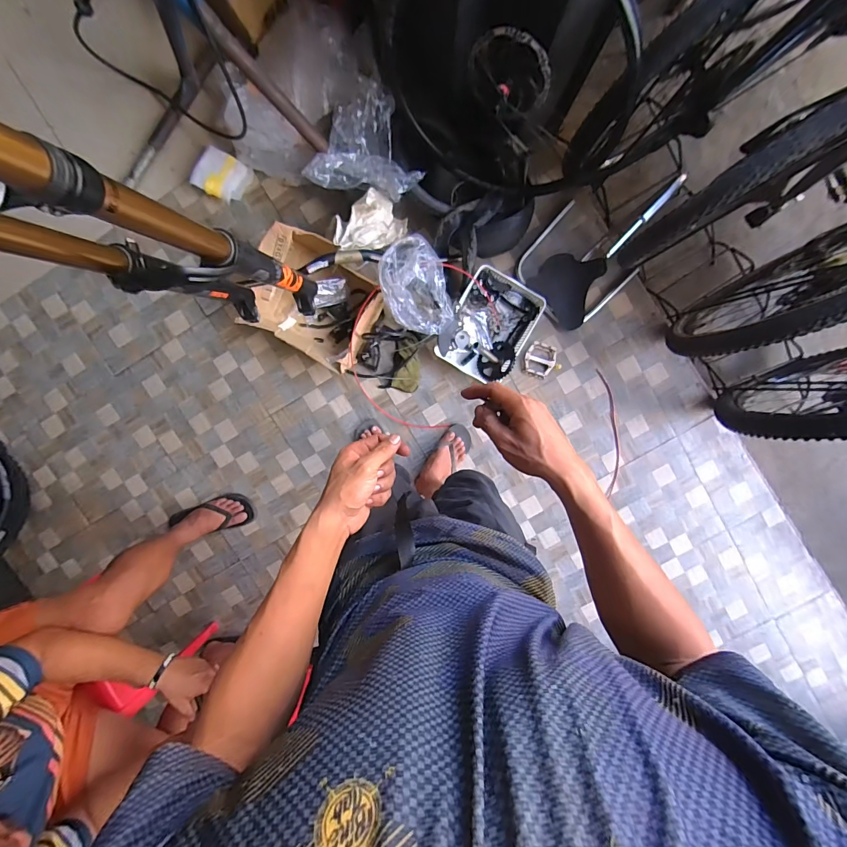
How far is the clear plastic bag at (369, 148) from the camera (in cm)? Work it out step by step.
Edges: (378, 82), (321, 187)
Actual size ≈ 33.9 cm
Size in pixels = √((378 − 321)² + (187 − 82)²) = 119 px
Focal length ≈ 390 px
Distance from the camera = focal length × actual size / size in pixels = 390 × 33.9 / 119 = 111.1 cm
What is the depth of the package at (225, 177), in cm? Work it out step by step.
Edges: (196, 161), (245, 192)
Actual size ≈ 18.8 cm
Size in pixels = √((245 − 196)² + (192 − 161)²) = 58 px
Distance from the camera = focal length × actual size / size in pixels = 390 × 18.8 / 58 = 126.4 cm
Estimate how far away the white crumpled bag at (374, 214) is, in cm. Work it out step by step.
Edges: (339, 248), (393, 203)
Actual size ≈ 22.8 cm
Size in pixels = √((393 − 339)² + (248 − 203)²) = 70 px
Distance from the camera = focal length × actual size / size in pixels = 390 × 22.8 / 70 = 127.0 cm
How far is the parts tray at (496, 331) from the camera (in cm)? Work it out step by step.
Edges: (516, 280), (463, 373)
Actual size ≈ 35.8 cm
Size in pixels = √((516 − 463)² + (373 − 280)²) = 107 px
Distance from the camera = focal length × actual size / size in pixels = 390 × 35.8 / 107 = 130.5 cm
